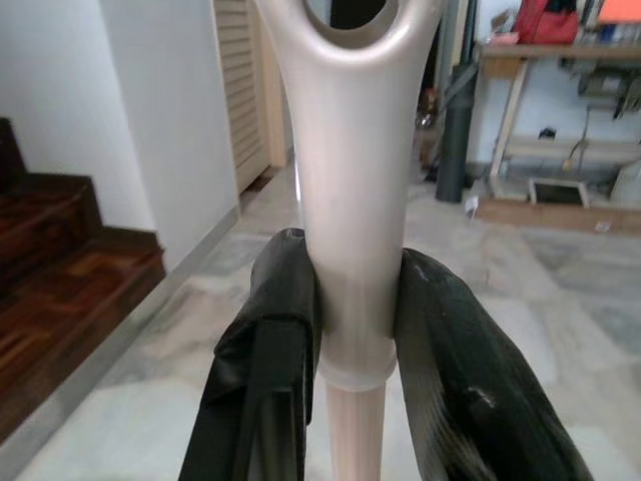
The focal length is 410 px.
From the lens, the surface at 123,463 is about 85 cm away.
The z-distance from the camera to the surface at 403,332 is 9 cm.
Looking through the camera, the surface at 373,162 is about 7 cm away.
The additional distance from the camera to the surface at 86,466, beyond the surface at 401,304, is 76 cm.
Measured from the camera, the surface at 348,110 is 7 cm away.
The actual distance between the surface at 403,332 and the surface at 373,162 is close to 4 cm.
